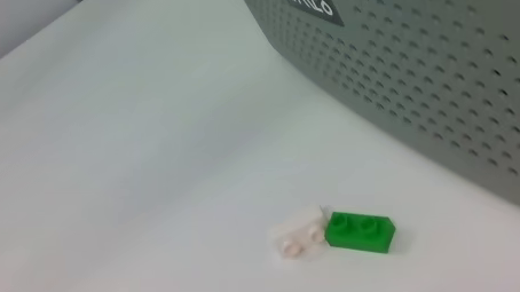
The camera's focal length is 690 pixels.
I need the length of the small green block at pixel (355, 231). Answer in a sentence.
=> The actual length of the small green block at pixel (355, 231) is close to 32 mm.
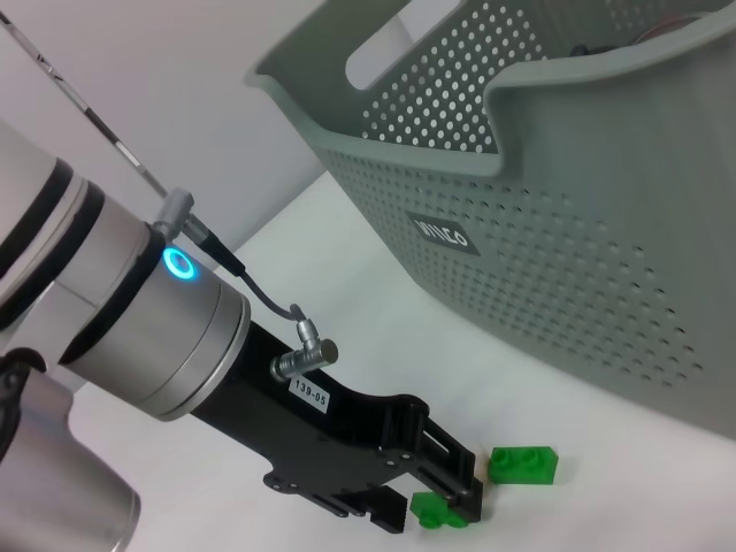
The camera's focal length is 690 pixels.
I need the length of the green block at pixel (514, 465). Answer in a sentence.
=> The actual length of the green block at pixel (514, 465) is close to 32 mm.
